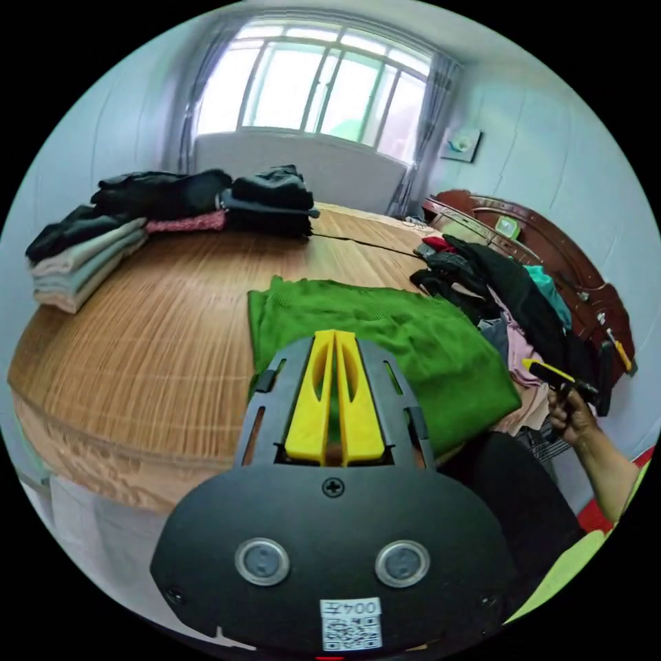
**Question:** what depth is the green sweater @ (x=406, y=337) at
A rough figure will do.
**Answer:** 36 centimeters.

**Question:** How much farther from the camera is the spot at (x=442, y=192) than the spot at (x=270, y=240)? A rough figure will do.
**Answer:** 111 centimeters.

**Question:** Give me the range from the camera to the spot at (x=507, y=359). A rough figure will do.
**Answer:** 43 centimeters.

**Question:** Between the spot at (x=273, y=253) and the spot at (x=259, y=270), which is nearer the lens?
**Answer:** The spot at (x=259, y=270).

